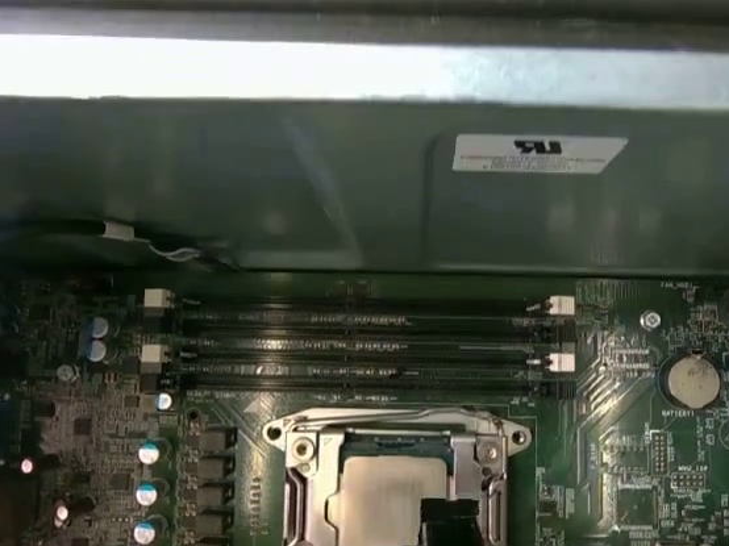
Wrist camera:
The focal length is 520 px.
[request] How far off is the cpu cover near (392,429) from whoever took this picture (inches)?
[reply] 7.8 inches
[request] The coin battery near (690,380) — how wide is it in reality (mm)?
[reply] 21 millimeters
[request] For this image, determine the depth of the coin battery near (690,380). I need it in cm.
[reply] 19.7 centimeters
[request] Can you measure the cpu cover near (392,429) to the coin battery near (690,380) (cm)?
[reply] 11.4 centimeters
